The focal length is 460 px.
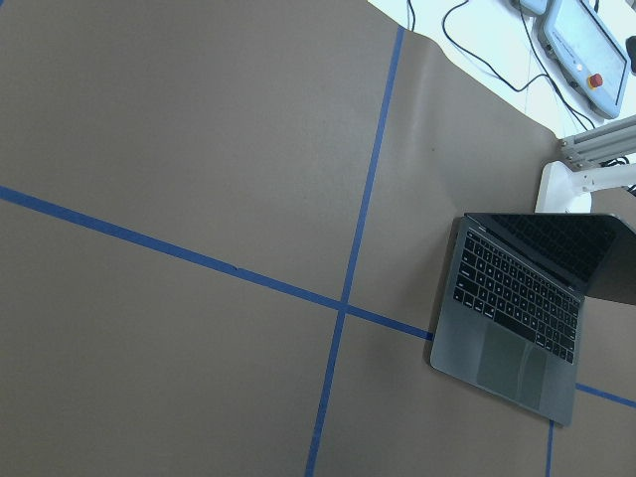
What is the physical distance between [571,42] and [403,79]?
652 millimetres

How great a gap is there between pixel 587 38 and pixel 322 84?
861mm

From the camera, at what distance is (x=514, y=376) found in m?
0.643

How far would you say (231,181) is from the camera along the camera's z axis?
1.545 feet

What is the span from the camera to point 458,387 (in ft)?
1.941

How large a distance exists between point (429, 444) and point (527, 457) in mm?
188

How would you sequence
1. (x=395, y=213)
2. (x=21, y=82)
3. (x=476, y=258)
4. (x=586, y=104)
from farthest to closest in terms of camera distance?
(x=586, y=104) > (x=476, y=258) > (x=395, y=213) > (x=21, y=82)

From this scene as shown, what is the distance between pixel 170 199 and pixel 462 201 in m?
0.399

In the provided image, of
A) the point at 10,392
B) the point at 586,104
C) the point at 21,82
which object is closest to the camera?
the point at 10,392

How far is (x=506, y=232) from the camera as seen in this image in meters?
0.619

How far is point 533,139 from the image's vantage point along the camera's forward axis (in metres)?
0.752

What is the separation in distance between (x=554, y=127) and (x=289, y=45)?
2.335ft

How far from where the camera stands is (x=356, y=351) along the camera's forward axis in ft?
1.705

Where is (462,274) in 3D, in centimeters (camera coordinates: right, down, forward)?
(19.2, 4.6, 61.4)

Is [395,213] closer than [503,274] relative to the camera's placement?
Yes

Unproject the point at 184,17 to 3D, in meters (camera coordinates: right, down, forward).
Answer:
(-0.136, -0.228, 0.470)

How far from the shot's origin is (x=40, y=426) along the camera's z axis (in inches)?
14.15

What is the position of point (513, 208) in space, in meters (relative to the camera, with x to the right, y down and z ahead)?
(0.297, -0.049, 0.701)

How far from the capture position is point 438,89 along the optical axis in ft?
2.137

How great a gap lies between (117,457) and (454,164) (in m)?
0.529

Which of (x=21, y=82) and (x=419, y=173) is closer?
(x=21, y=82)

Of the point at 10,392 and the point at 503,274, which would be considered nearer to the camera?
the point at 10,392

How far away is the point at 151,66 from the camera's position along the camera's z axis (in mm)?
445
